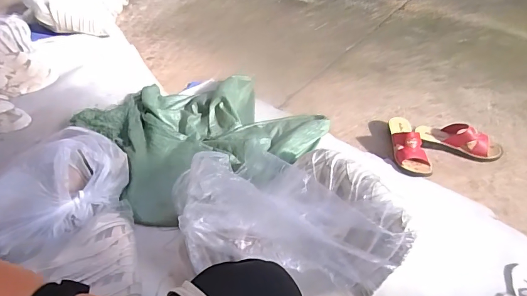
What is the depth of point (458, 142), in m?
1.087
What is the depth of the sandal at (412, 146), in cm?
112.0
